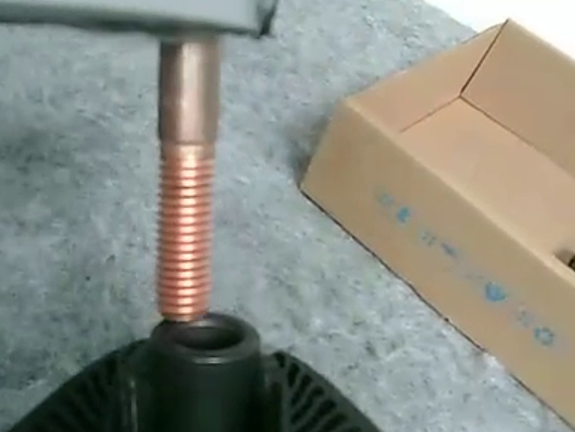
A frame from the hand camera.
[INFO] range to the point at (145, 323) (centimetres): 23
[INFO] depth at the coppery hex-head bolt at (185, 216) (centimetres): 11
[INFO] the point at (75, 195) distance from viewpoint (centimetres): 26
